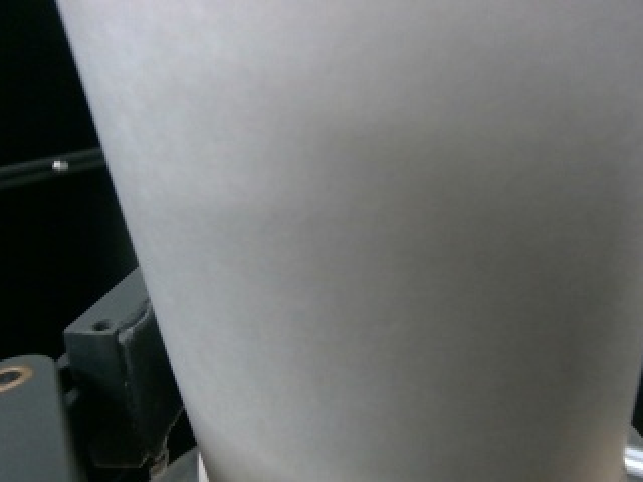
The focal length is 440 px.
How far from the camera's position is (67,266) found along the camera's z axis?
969mm

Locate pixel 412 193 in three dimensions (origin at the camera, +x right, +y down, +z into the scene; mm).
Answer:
(9, -5, 42)

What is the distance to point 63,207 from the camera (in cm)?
95.1

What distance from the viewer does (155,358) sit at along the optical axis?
72 millimetres

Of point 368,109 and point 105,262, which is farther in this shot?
point 105,262

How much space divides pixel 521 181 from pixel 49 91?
3.557 feet

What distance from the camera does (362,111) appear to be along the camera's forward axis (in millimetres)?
40

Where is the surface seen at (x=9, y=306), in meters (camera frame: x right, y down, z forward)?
(-0.608, 0.128, 0.893)

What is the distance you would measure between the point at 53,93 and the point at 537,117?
108.5 centimetres

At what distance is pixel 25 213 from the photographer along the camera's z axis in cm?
90.0

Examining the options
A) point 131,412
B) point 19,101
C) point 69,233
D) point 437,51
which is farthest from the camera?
point 69,233

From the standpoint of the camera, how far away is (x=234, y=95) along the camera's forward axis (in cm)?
4.2

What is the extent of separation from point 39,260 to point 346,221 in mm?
1054

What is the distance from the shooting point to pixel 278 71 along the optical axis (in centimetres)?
4.0

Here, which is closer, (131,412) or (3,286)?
(131,412)

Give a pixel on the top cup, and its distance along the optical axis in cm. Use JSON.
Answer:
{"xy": [390, 219], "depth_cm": 4.3}

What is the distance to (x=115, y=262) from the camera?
104.9 centimetres

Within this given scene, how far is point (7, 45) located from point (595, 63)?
1.082 m
